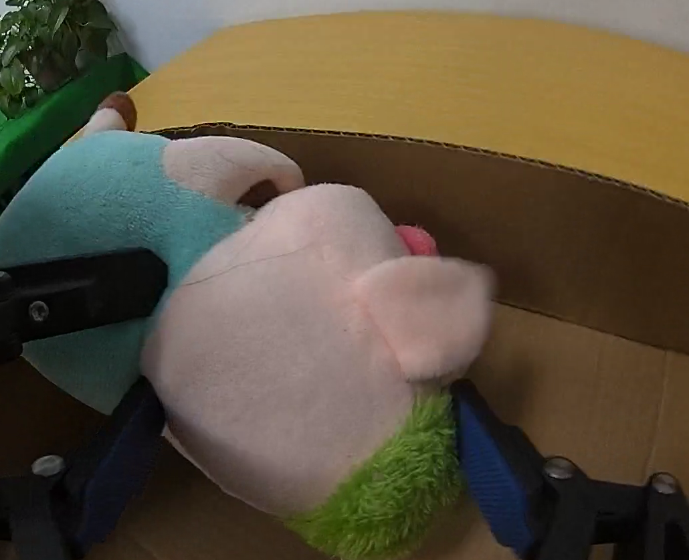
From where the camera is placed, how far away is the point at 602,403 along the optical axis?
0.447 feet

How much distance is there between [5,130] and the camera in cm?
74.3

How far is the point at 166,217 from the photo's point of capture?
0.359 ft

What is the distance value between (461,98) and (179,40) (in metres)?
0.729

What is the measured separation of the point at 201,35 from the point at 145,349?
2.738ft

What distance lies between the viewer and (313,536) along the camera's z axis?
0.096 m

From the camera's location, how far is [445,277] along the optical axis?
4.09 inches

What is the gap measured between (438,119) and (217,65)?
1.202ft

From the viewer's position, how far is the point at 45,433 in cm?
15.8

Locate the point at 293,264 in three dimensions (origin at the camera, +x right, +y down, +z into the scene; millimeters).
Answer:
(-13, -4, 102)

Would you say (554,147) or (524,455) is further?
(554,147)

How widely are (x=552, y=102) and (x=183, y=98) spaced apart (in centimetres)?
41.4

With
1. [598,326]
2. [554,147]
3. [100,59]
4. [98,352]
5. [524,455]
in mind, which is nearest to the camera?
[524,455]

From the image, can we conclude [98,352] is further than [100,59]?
No

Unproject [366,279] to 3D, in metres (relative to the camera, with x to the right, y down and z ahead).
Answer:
(0.005, 0.000, 0.102)

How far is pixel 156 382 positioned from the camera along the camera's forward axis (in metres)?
0.100

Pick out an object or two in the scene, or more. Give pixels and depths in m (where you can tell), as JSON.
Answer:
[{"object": "box wall", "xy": [566, 233]}, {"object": "potted plant", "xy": [30, 31], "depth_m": 0.585}, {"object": "green bin", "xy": [30, 138], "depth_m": 0.685}]

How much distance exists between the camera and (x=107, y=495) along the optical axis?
0.070m
